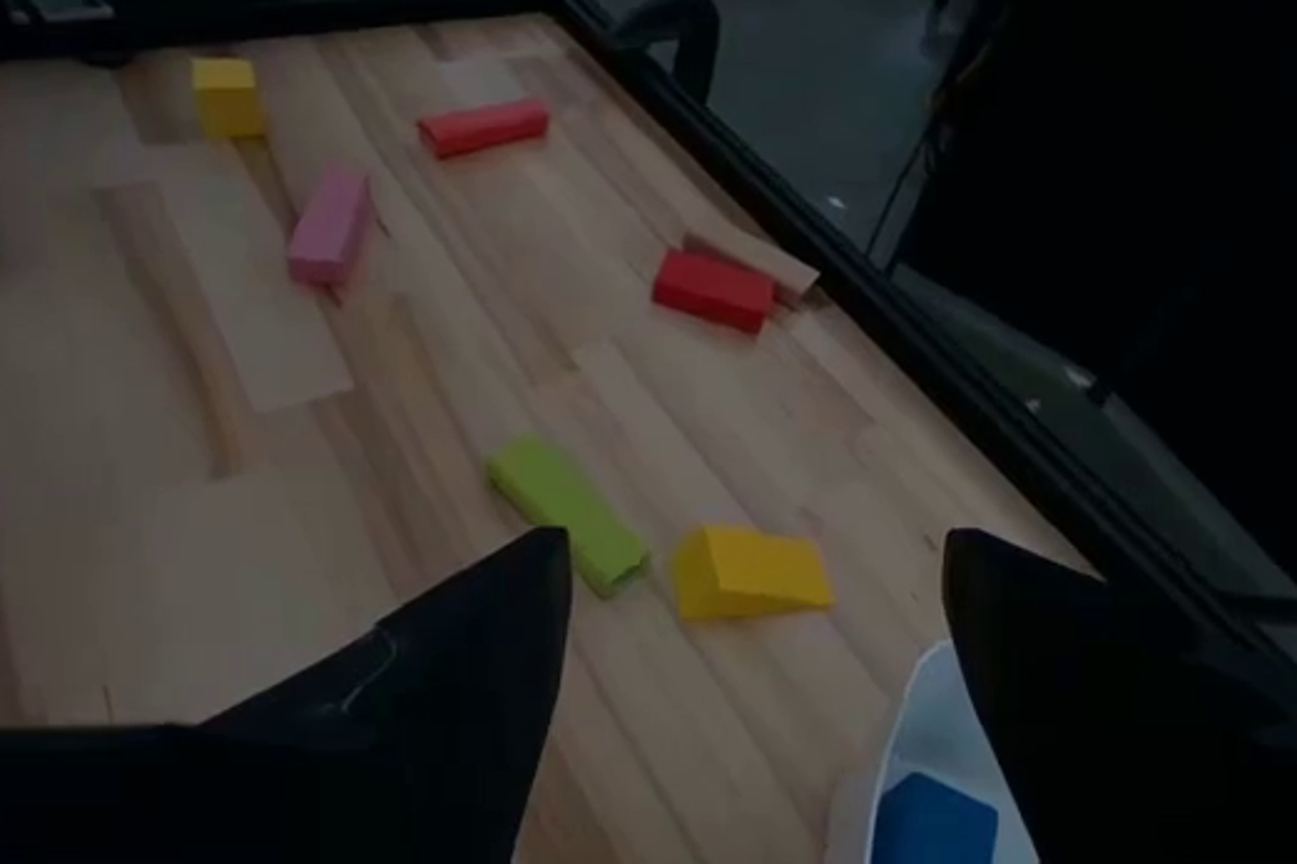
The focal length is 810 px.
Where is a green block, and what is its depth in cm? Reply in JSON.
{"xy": [533, 474], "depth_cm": 32.8}
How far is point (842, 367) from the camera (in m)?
0.426
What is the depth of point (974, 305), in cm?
186.6
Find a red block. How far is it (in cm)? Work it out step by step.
Pixel: (705, 287)
Endpoints: (661, 272), (769, 308)
Size in pixels = √((769 − 661)² + (308 − 272)²) = 114 px
Real size ≈ 5.9 cm
Depth = focal length × real size / size in pixels = 810 × 5.9 / 114 = 41.9 cm
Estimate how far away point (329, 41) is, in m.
0.531
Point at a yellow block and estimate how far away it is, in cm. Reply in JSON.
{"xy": [748, 573], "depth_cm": 31.1}
